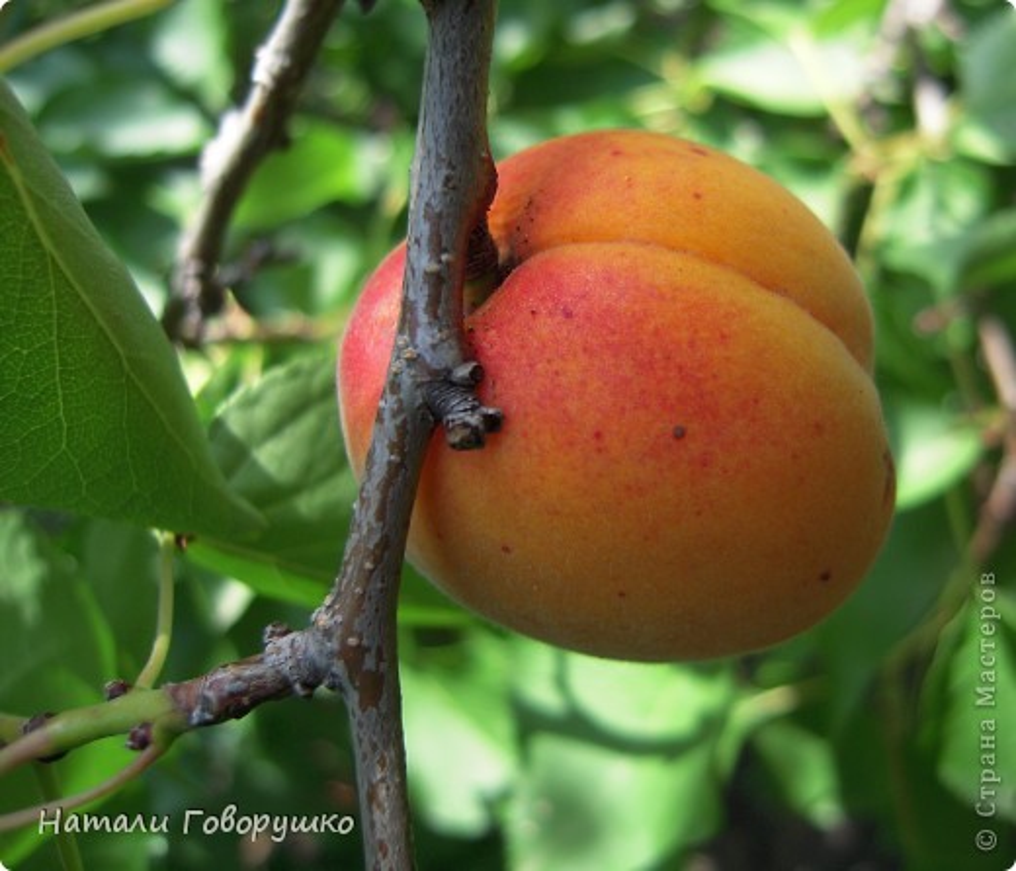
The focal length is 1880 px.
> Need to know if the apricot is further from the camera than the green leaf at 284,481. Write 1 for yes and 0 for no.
0
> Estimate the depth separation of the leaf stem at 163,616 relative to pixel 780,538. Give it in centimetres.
approximately 2.9 centimetres
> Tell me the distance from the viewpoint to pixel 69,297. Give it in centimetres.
approximately 16.8 centimetres
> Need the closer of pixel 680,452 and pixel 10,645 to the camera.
pixel 680,452
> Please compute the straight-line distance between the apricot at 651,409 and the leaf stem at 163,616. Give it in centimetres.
approximately 6.0 centimetres
